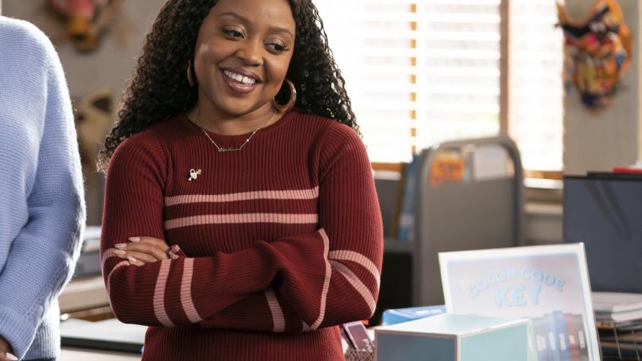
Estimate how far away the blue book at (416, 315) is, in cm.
421.0
